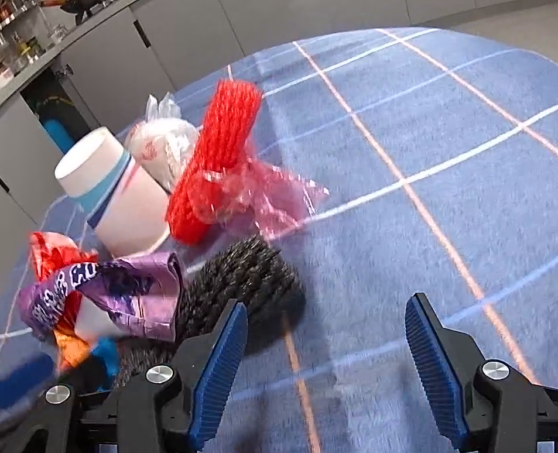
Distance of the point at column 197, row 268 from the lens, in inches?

9 in

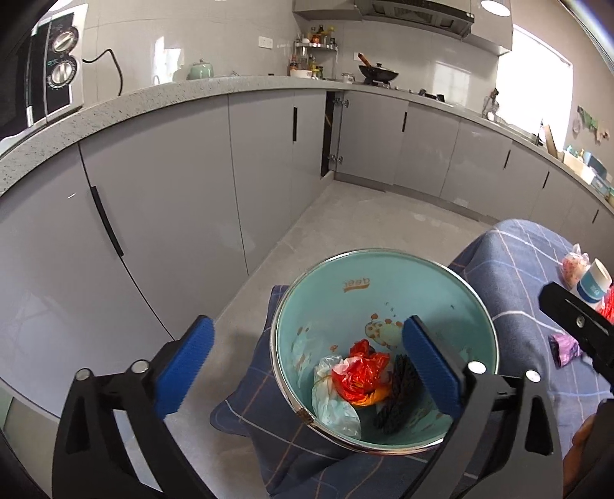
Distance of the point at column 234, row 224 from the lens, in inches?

28 in

